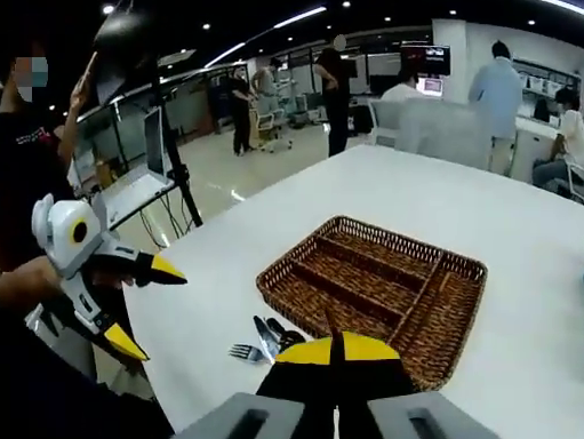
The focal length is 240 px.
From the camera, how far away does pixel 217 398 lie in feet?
0.933

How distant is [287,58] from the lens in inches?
211.19

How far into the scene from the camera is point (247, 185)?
3059 millimetres

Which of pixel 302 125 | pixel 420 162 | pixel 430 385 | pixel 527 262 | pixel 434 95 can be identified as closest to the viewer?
pixel 430 385

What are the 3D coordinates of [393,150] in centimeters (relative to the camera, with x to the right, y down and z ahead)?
(46.8, -33.2, 103.1)

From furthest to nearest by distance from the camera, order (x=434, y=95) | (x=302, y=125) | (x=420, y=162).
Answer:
(x=302, y=125) > (x=434, y=95) > (x=420, y=162)

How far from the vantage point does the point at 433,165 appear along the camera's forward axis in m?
0.826

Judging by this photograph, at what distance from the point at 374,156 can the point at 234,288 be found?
2.688 feet

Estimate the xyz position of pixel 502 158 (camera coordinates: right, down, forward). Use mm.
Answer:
(1998, -637, 1628)

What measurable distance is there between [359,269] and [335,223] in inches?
5.17

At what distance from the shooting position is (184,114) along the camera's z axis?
18.154 feet

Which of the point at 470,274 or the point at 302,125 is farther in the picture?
the point at 302,125

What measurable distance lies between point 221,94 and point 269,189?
6.111 meters

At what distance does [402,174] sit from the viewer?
2.605ft

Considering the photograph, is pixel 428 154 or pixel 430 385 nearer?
pixel 430 385

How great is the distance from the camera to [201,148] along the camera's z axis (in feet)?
18.525

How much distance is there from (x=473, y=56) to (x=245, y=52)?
551.1cm

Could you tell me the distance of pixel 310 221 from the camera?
2.113ft

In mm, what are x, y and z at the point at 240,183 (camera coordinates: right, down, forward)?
(-692, -477, 3154)

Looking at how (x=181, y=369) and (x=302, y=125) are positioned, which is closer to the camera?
(x=181, y=369)

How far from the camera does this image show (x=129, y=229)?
2858mm

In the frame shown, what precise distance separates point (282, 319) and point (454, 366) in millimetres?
286

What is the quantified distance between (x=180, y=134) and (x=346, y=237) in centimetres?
642.5
